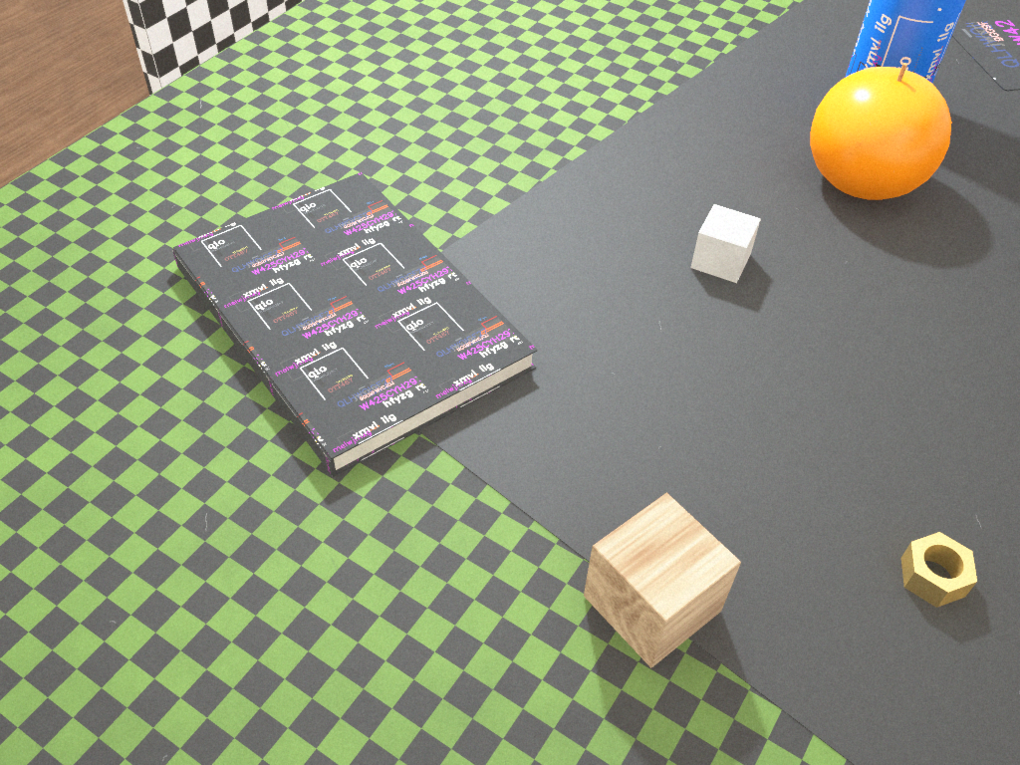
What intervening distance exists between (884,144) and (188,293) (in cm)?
38.8

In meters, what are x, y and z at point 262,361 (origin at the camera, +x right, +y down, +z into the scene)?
(-0.120, -0.010, 0.480)

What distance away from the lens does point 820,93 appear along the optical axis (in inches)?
26.38

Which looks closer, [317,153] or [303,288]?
[303,288]

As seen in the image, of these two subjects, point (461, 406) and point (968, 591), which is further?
point (461, 406)

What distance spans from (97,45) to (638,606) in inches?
93.77

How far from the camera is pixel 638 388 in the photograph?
49.4cm

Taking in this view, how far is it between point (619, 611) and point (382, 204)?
27.7 centimetres

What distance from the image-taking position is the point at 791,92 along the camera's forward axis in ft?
2.198

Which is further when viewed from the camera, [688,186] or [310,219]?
[688,186]

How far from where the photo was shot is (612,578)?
387 mm

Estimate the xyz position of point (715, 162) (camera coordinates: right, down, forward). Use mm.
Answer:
(128, -137, 616)

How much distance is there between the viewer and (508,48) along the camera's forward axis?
69.6cm

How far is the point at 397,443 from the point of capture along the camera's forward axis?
46.8cm

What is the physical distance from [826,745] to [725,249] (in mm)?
260

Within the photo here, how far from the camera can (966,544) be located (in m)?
0.440

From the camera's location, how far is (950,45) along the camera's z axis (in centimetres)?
71.5

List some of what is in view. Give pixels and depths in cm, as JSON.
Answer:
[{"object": "book", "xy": [353, 319], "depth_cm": 50.0}]
